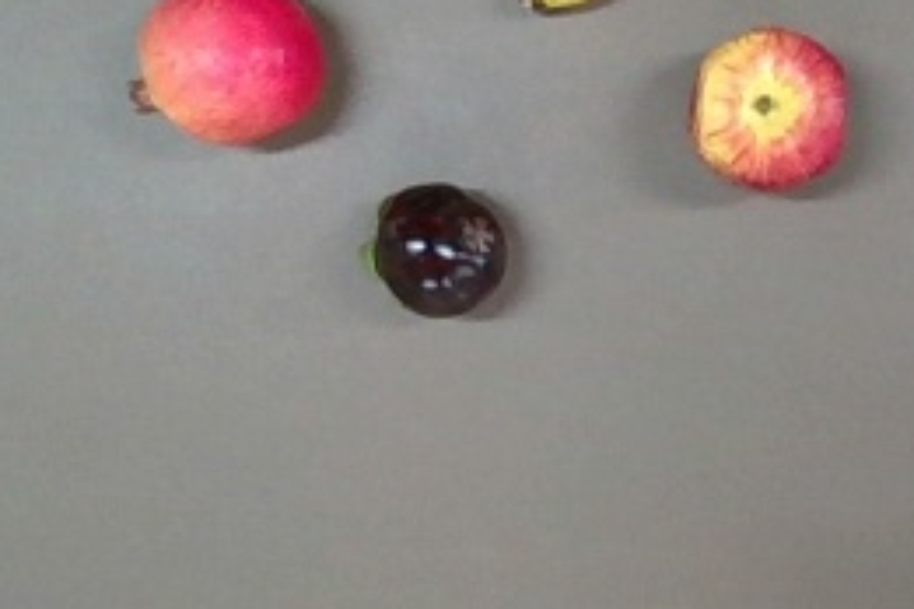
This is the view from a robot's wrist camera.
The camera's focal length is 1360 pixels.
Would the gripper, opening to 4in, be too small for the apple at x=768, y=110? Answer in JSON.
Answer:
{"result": false}
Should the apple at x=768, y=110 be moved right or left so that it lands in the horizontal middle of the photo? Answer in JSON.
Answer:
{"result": "left"}
